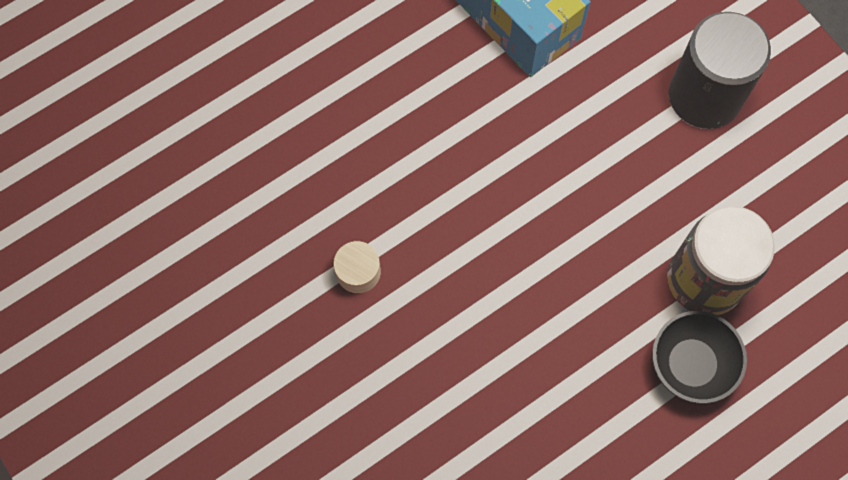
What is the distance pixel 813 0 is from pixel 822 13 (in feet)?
0.096

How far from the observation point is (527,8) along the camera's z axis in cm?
111.6

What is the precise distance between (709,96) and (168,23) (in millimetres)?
547

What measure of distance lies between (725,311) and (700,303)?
39 mm

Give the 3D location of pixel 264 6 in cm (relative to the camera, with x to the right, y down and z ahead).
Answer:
(-16.4, -24.1, 120.3)

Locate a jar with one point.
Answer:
(721, 260)

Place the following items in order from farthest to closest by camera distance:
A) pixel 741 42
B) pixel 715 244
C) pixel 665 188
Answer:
pixel 665 188
pixel 741 42
pixel 715 244

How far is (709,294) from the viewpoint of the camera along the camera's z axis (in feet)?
3.385

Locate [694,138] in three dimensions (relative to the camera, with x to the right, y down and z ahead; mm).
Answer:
(268, -100, 1155)

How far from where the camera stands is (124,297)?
1.109m

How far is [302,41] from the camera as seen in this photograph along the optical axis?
119.1 centimetres

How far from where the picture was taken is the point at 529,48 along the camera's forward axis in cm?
112.7

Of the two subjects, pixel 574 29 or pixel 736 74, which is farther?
pixel 574 29

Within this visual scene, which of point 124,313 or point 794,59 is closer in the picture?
point 124,313

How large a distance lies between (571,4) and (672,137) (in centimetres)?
16.7

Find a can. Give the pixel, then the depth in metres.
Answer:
(719, 69), 1.056 metres

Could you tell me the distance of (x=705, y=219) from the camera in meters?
1.007

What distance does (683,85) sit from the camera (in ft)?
3.641

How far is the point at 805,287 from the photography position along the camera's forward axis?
3.632 feet
